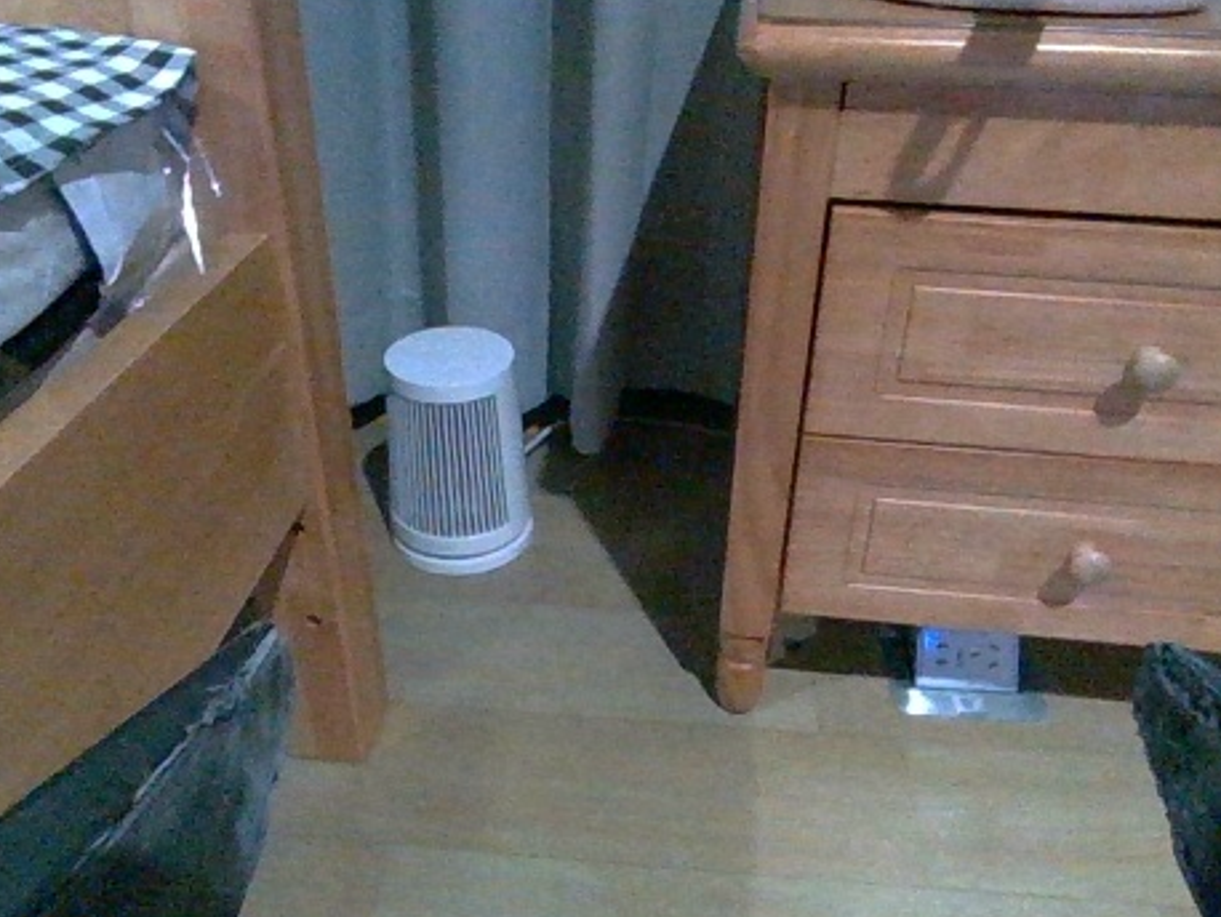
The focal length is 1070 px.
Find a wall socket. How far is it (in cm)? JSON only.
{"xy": [953, 659], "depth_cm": 82.0}
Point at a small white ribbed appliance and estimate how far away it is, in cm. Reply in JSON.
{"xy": [462, 521], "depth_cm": 94.8}
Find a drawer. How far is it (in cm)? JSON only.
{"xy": [1094, 339], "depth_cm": 60.4}
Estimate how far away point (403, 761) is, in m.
0.780
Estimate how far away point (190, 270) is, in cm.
49.7
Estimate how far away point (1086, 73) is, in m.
0.522
